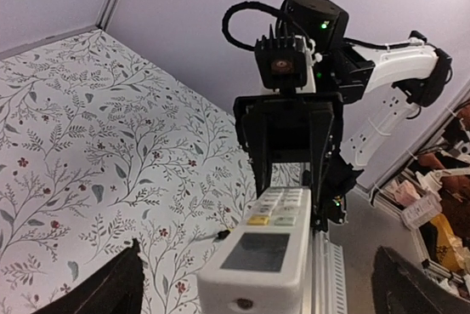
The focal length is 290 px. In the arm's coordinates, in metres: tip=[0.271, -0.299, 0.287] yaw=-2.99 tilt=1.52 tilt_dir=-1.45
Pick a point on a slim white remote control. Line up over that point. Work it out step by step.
Slim white remote control: pixel (251, 282)
Spot straight below the gripper: (257, 265)
Offset right in the picture ~ -0.005 m
Offset up in the picture ~ -0.011 m
Picture right, in the arm's axes = (cos(yaw), sin(yaw)) = (cos(-2.99), sin(-2.99)) = (-0.989, -0.151)
Picture up, in the arm's axes = (-sin(yaw), cos(yaw)) = (0.151, -0.989)
Move = offset right * picture right + offset up * picture up = -0.005 * (-0.989, -0.151) + (-0.011) * (0.151, -0.989) = (0.003, 0.012) m
Target = tip + move = (0.271, -0.299) + (0.003, 0.012) = (0.274, -0.287) m
Distance to move = sqrt(0.003**2 + 0.012**2) = 0.012 m
Already lined up (within 0.02 m)? 0.012 < 0.02, so yes
